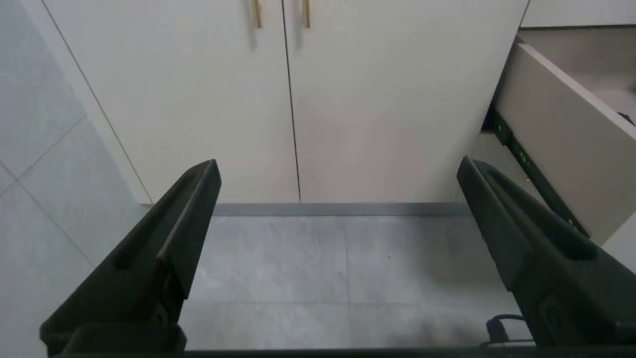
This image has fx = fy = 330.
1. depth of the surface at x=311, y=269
around 34.2 inches
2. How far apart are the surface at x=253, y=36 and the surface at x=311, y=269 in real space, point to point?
around 22.9 inches
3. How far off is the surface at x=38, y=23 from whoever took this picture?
around 22.0 inches
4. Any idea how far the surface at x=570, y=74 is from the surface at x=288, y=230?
around 30.2 inches
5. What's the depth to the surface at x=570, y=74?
around 25.5 inches
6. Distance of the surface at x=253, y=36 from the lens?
around 23.0 inches
